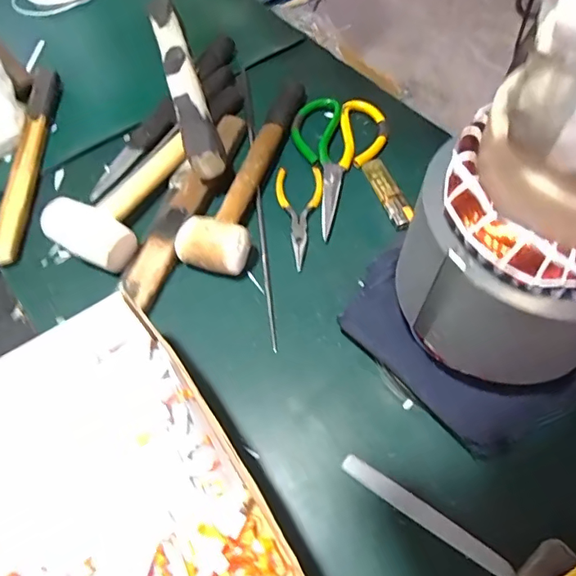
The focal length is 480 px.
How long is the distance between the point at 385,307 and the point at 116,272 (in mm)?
246

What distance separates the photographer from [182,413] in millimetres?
363

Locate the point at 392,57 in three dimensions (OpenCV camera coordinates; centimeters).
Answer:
(39.3, -86.8, 180.5)

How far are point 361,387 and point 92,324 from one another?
0.731ft

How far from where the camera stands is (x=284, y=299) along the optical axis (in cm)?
43.5

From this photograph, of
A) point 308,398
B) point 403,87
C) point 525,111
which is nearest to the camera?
point 525,111

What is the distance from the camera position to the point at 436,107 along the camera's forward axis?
157.4cm

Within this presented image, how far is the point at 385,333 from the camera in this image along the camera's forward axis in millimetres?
396

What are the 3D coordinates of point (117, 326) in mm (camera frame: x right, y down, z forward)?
(-137, 31, 384)

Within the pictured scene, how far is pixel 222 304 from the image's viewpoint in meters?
0.431

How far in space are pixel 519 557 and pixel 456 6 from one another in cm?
213.3

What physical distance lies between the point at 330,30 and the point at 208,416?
1.030 meters

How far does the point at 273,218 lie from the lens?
1.579ft

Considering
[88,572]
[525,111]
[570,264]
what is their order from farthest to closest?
1. [88,572]
2. [570,264]
3. [525,111]

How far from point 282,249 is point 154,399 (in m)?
0.185

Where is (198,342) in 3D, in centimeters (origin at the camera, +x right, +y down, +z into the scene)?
(-7.7, 4.7, 41.4)

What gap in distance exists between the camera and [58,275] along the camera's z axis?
1.499 feet

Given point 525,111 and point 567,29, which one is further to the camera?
point 525,111

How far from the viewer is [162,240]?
0.449 meters

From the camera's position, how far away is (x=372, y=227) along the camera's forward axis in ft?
1.543

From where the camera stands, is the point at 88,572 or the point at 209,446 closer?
the point at 88,572

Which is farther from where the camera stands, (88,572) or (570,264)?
(88,572)

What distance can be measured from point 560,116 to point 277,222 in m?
0.309
